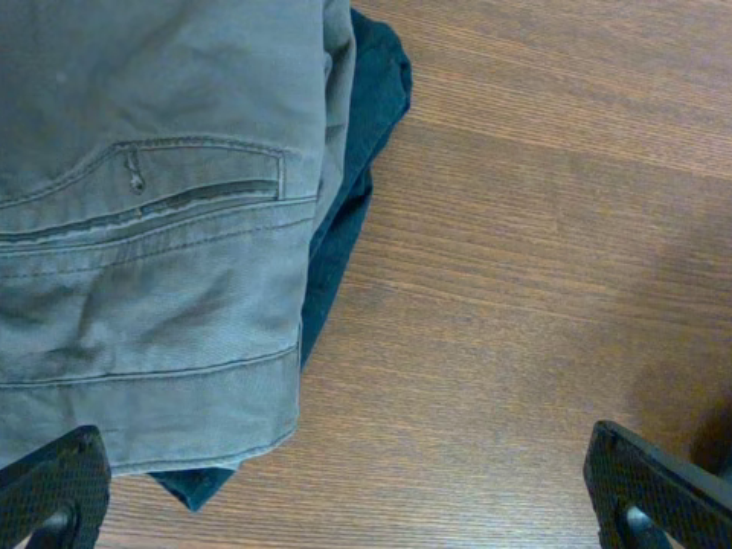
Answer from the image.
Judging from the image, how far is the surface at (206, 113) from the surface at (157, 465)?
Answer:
approx. 13.2 centimetres
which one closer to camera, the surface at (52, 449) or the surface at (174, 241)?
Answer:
the surface at (52, 449)
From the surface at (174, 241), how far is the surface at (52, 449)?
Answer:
approx. 11.4 centimetres
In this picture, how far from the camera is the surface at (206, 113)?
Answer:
approx. 17.8 centimetres
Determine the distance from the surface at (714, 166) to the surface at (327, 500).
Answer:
approx. 32.0 centimetres
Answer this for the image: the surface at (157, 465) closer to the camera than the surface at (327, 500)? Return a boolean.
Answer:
true
